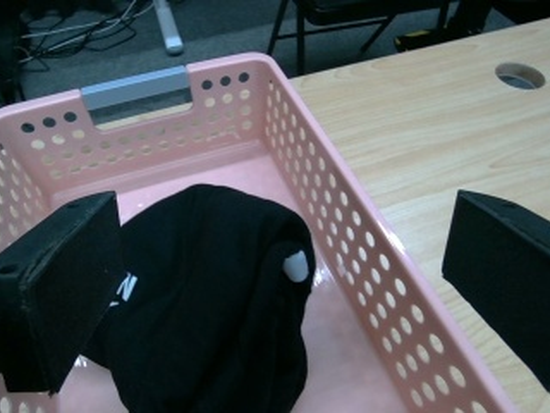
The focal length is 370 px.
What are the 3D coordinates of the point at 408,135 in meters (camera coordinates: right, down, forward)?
(0.125, -0.067, 0.360)

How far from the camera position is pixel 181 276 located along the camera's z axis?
0.218 m

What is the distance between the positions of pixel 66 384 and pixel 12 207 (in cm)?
11.8

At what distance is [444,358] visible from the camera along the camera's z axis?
6.77 inches

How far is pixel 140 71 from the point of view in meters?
1.465

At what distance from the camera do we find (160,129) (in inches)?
11.88

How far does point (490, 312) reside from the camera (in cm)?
8.5

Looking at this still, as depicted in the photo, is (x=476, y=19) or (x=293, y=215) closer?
(x=293, y=215)

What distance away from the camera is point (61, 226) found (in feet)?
0.246

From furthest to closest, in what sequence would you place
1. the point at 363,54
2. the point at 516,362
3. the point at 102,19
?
the point at 102,19, the point at 363,54, the point at 516,362

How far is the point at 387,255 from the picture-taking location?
0.196 m

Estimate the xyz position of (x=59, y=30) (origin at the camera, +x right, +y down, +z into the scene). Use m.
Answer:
(-0.986, -0.805, 1.640)

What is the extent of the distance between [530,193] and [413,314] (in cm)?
20.5

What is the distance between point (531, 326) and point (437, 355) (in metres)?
0.116

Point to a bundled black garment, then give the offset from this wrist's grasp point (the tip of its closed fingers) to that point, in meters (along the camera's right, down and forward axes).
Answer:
(222, 291), offset (-0.027, 0.031, 0.052)

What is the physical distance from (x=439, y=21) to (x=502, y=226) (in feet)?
3.966

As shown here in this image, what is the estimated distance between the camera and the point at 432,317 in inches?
6.83

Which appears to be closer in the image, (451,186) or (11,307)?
(11,307)
